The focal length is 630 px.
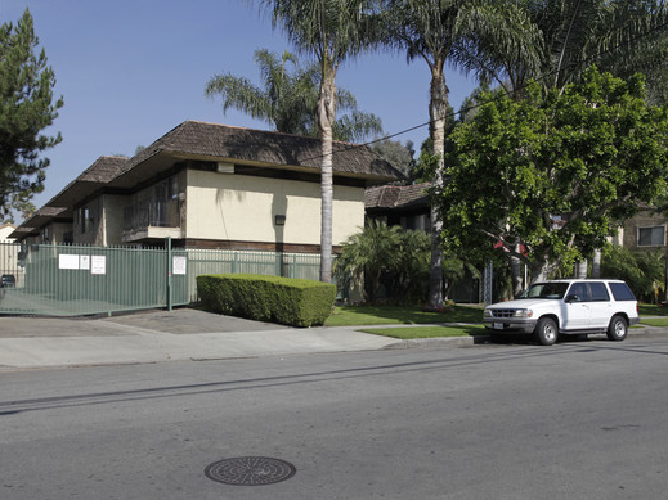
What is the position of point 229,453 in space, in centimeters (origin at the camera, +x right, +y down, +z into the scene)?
(-92, 179, 548)

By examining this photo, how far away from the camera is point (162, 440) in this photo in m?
5.89

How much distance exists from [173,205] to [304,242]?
18.6 ft

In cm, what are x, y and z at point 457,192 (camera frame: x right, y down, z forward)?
(360, -169, 1832)

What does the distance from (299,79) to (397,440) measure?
3218cm

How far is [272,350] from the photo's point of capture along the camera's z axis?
45.5 feet

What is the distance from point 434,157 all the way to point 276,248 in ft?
29.9

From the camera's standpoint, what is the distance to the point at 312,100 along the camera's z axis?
116 ft

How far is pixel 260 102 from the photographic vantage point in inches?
1390

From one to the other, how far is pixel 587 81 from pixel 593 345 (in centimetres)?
766

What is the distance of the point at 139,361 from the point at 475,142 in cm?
1121

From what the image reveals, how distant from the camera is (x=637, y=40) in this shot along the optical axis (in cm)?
2150

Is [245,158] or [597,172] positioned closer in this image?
[597,172]

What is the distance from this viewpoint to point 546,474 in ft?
16.5

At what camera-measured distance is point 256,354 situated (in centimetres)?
1343

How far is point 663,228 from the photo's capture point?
119ft

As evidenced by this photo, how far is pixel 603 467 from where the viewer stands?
5260mm

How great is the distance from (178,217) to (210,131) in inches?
146

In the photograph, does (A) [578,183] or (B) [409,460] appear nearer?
(B) [409,460]

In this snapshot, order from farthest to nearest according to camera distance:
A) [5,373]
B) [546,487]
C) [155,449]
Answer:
[5,373], [155,449], [546,487]

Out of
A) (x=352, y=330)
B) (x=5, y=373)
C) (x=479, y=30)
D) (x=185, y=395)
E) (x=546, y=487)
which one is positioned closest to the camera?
(x=546, y=487)

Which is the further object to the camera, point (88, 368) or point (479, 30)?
point (479, 30)

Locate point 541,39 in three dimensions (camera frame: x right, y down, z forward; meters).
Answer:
(7.08, -7.22, 21.57)
